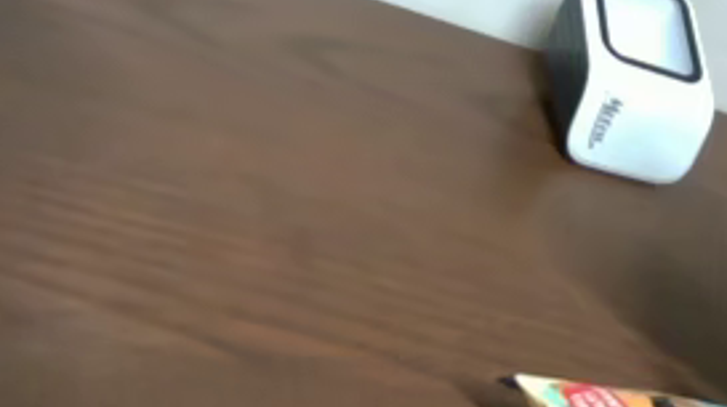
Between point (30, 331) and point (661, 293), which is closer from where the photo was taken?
point (30, 331)

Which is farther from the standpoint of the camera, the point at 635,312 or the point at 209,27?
the point at 209,27

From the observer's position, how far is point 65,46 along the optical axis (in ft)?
1.436

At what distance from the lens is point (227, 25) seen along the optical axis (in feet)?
1.650

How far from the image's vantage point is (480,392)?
13.14 inches

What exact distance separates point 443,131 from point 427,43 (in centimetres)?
10.0

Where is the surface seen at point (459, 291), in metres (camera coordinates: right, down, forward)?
(0.043, 0.039, 0.380)

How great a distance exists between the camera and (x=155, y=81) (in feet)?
1.440

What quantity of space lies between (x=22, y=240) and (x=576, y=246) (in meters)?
0.251

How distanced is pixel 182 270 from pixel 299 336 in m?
0.051

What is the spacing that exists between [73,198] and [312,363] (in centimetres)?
11.3

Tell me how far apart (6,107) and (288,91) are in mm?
133

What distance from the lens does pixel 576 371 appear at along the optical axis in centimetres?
36.0

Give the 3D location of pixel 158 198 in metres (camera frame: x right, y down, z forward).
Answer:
(-0.079, -0.001, 0.371)

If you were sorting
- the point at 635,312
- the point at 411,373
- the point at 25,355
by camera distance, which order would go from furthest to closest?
the point at 635,312, the point at 411,373, the point at 25,355

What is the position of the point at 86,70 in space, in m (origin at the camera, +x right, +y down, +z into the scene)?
(-0.121, -0.058, 0.427)

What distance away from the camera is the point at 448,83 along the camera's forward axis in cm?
53.1

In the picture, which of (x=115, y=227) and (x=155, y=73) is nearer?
(x=115, y=227)

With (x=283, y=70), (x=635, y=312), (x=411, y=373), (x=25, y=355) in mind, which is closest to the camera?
(x=25, y=355)

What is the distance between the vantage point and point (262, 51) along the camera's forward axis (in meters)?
0.492

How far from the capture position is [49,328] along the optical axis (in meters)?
0.304

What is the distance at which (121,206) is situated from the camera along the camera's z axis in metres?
0.362

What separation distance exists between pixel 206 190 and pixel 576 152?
0.724ft
